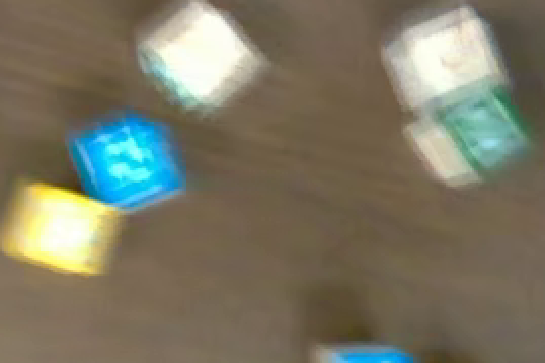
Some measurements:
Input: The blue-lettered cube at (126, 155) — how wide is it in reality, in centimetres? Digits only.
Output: 4.0
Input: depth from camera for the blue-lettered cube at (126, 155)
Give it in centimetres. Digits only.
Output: 27.0
